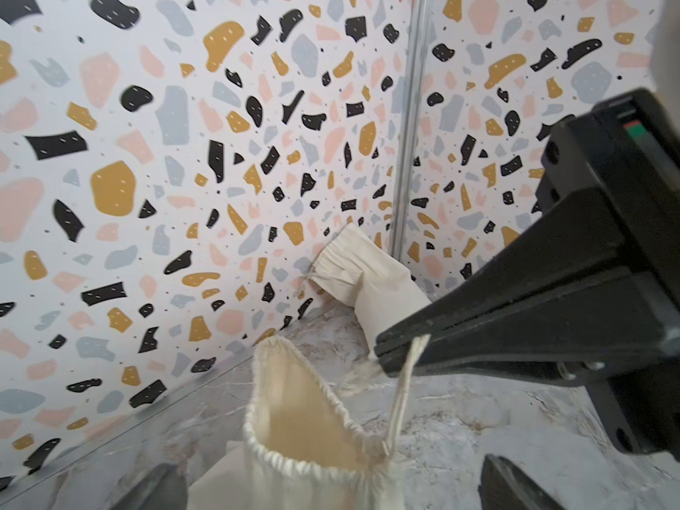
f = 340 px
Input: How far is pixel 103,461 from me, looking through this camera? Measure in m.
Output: 0.460 metres.
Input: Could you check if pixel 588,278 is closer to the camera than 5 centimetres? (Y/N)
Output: N.
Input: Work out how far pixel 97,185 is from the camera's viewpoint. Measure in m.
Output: 0.421 metres.
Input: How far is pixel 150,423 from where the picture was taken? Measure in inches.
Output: 20.2 inches.
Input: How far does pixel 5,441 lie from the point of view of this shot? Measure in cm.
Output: 41.0 centimetres.
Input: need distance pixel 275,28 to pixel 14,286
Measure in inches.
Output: 18.6 inches.
